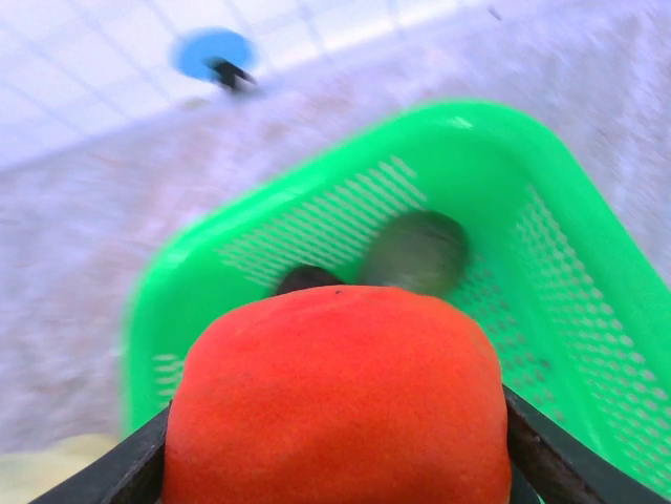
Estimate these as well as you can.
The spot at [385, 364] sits 7.2 centimetres from the camera.
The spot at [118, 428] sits 34.7 centimetres from the camera.
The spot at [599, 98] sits 28.6 centimetres from the camera.
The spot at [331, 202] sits 24.6 centimetres from the camera.
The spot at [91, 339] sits 39.4 centimetres from the camera.
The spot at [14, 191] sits 53.4 centimetres from the camera.
